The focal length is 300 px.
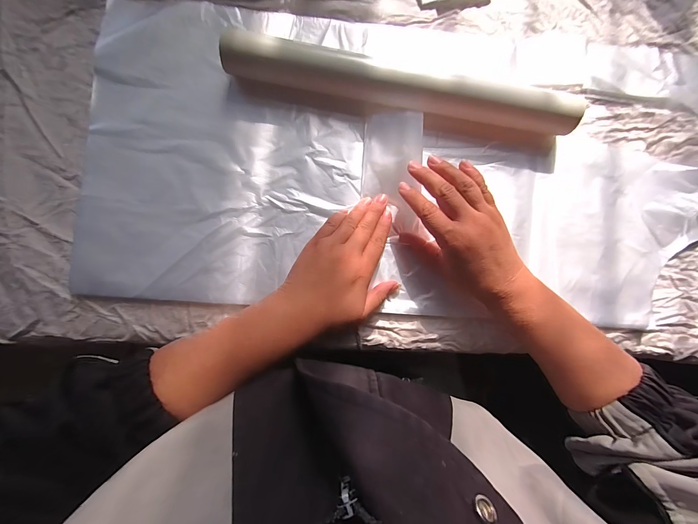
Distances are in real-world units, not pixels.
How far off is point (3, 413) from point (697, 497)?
45.1 centimetres

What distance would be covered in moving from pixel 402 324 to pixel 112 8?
0.445 m

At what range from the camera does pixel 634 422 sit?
0.235m

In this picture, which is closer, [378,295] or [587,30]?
[378,295]

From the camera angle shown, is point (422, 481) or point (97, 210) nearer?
point (422, 481)

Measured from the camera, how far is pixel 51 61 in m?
0.308

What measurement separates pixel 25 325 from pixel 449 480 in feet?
1.296

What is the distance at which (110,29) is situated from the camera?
1.019ft

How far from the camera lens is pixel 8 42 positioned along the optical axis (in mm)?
304

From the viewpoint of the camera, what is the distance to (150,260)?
29.5 cm

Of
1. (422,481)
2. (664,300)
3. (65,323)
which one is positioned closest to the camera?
(422,481)

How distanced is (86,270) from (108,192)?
0.079 meters

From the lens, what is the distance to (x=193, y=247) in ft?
0.984

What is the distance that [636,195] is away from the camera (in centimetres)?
33.6

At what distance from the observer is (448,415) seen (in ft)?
0.765

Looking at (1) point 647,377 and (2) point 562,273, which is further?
(2) point 562,273

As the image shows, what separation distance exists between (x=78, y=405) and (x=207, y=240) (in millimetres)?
160

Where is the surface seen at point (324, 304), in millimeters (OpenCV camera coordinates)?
(-21, 37, 265)

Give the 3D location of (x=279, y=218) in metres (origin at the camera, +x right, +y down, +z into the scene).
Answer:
(-0.071, -0.045, 0.310)

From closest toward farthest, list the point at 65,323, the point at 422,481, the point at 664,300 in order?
1. the point at 422,481
2. the point at 65,323
3. the point at 664,300

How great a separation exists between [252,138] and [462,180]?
0.213 m

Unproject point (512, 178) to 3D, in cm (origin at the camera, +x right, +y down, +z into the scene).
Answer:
(18.1, -9.2, 33.4)

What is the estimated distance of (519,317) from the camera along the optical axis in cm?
27.0
